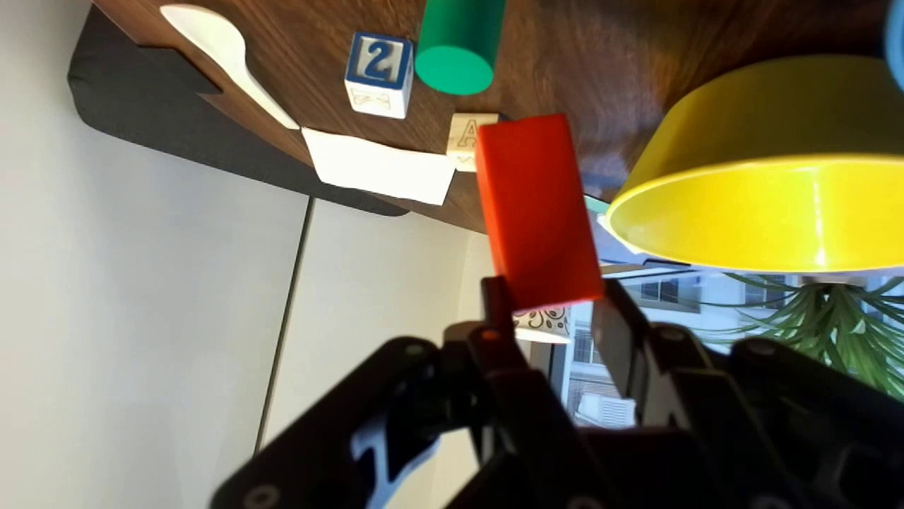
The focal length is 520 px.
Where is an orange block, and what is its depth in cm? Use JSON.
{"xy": [528, 177], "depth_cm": 16.1}
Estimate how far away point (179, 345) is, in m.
1.521
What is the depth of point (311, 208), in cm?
171.5
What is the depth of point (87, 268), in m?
1.377
